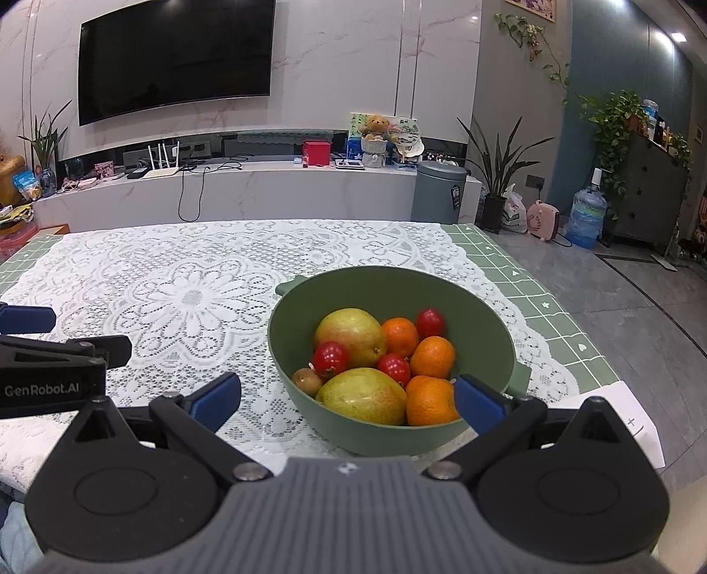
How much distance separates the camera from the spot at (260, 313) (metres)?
0.393

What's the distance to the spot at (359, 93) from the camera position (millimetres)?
1597

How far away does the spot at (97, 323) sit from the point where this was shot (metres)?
0.344

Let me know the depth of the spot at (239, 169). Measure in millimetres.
1548

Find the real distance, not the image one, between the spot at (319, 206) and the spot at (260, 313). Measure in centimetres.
137.1

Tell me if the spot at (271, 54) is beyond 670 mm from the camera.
yes

